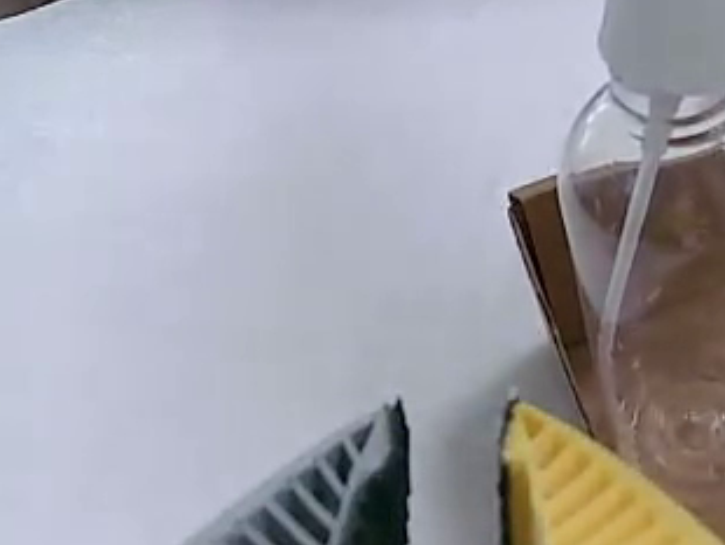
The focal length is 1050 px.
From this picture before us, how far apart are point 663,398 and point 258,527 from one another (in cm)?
11.8

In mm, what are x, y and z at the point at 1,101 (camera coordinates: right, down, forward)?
(-127, -61, 394)

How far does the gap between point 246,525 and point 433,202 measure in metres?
0.20

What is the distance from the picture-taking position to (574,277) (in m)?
0.23

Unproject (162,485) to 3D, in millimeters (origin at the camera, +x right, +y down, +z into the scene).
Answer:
(-48, 51, 263)

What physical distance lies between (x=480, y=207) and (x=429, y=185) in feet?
0.06

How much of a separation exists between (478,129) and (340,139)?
0.145 ft

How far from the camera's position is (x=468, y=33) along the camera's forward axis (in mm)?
344

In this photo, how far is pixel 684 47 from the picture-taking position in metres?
0.14

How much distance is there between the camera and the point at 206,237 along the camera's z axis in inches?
12.48

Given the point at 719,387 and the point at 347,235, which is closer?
the point at 719,387

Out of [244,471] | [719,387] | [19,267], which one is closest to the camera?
[719,387]

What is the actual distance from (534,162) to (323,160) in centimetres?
6.6

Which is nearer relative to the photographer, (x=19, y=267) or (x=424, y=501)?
(x=424, y=501)

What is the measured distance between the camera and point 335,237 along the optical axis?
301 millimetres

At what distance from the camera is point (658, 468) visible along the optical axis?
219 mm

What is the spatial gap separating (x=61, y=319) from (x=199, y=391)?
0.06 meters

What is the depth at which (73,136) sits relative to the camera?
0.37 metres

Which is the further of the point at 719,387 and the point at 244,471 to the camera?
the point at 244,471

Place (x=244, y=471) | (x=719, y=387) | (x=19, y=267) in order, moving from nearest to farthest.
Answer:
(x=719, y=387) < (x=244, y=471) < (x=19, y=267)

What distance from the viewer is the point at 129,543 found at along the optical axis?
0.26m

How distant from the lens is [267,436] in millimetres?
263

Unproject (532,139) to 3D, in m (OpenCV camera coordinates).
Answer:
(0.049, -0.039, 0.304)
